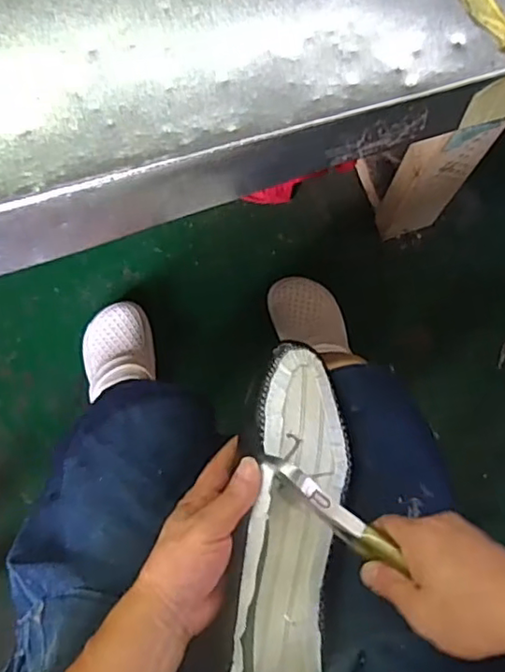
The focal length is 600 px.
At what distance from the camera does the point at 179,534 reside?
1.386ft

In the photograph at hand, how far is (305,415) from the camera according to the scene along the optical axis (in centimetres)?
48.3

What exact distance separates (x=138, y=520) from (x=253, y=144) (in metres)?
0.293

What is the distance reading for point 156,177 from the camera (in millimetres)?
366

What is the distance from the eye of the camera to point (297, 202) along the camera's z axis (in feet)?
3.640

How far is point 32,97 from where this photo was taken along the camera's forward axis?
37.7cm

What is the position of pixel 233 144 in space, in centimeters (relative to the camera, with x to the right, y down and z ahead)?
(-1.1, -11.6, 36.5)

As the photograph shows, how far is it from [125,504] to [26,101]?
29.7 cm

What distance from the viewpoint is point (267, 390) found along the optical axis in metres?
0.481

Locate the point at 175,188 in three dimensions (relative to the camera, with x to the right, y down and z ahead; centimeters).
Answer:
(-4.7, -9.1, 37.6)

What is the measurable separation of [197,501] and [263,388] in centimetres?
10.0

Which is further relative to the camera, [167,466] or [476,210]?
[476,210]

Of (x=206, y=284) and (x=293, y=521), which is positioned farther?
(x=206, y=284)

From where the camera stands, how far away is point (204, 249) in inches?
42.39

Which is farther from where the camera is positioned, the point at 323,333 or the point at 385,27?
the point at 323,333

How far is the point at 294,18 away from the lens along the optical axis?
1.262 ft

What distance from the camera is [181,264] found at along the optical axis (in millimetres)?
1081

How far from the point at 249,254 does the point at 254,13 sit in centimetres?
70.4

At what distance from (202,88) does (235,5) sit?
62mm

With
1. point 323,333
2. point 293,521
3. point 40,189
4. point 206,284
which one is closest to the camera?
point 40,189

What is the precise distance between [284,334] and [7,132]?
678mm

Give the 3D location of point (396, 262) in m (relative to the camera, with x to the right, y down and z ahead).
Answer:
(0.262, -0.134, 1.086)

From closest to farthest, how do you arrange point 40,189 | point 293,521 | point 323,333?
point 40,189
point 293,521
point 323,333
